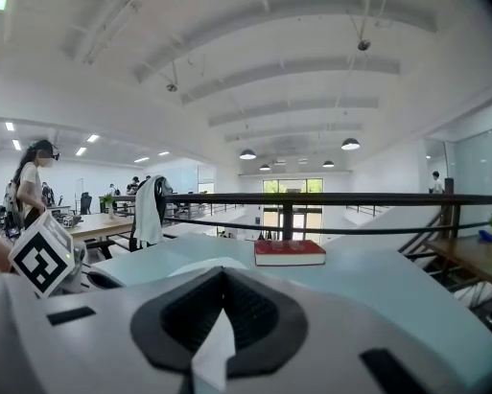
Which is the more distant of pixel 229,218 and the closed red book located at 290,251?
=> Pixel 229,218.
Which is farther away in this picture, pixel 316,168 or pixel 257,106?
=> Pixel 316,168.
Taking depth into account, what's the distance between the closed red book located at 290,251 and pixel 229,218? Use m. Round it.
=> 5.6 m.
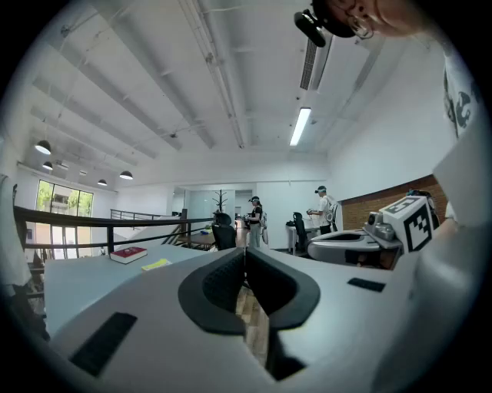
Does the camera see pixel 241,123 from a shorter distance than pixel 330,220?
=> No.
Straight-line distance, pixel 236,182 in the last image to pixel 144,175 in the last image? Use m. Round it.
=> 4.5 m.
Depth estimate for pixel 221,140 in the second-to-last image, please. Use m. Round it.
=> 5.5 m.
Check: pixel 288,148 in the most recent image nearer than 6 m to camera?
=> Yes.
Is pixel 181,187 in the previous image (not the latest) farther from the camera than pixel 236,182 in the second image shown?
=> Yes.
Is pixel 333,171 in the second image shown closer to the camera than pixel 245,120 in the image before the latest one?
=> Yes.
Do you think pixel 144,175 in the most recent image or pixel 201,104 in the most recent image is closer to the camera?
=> Pixel 201,104 in the most recent image.
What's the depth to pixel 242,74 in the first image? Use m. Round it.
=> 2.8 m.
